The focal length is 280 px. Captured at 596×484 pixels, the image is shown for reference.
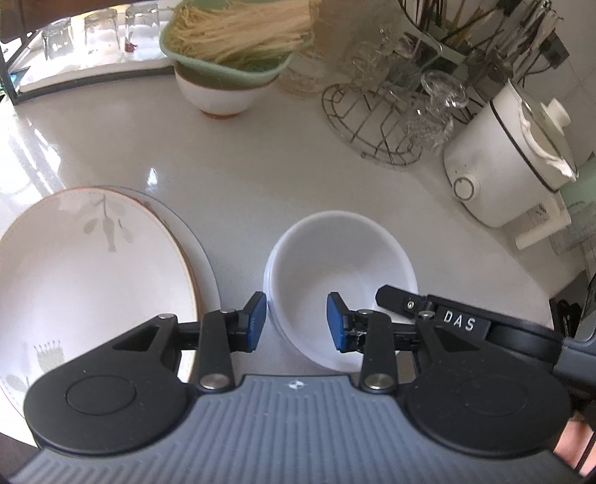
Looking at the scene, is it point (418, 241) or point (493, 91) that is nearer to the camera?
point (418, 241)

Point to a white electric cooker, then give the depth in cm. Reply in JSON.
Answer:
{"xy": [510, 156], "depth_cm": 27.1}

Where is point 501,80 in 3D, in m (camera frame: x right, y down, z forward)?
(0.436, -0.330, 0.410)

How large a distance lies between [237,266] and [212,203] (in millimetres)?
65

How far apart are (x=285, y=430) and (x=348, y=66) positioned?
1.322 feet

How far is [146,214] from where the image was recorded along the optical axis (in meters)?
0.174

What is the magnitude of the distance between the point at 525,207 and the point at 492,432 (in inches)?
16.25

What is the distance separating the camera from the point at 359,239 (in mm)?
209

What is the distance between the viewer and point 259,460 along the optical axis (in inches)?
1.46

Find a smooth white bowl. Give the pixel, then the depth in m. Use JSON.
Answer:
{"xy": [341, 268], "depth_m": 0.220}

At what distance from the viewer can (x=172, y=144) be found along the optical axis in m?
0.263

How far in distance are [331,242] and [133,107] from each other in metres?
0.279

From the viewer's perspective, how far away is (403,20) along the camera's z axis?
327 millimetres

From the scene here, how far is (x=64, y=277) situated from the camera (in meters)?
0.167

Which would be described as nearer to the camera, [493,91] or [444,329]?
[444,329]

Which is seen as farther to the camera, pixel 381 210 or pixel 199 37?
pixel 381 210

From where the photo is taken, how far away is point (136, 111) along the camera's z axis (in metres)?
0.267

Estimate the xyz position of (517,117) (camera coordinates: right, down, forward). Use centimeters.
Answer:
(27.4, -14.5, 24.5)

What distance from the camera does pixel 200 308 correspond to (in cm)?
16.4
